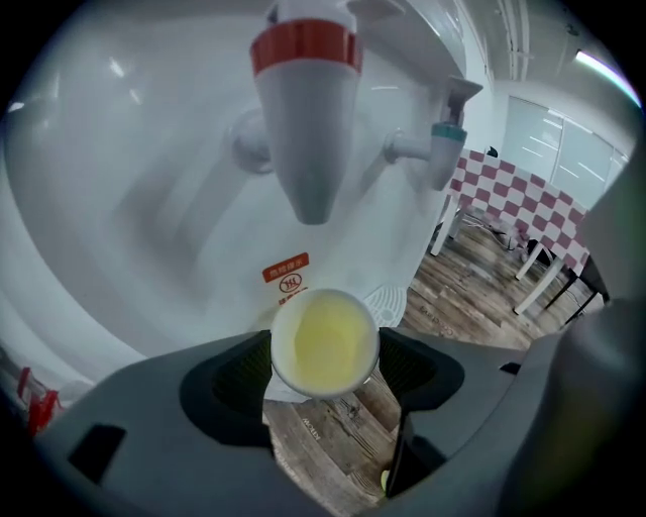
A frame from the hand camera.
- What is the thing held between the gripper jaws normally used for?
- Holding drinks
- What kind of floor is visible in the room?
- Wood-look plank flooring
- distance camera the spot at pixel <275, 360>
Report lengths in millimeters.
- around 77 millimeters
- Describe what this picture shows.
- A gripper holds a white cup with a pale yellow inside in front of a white dispenser with red- and teal-banded taps, with a checkered table in the background.
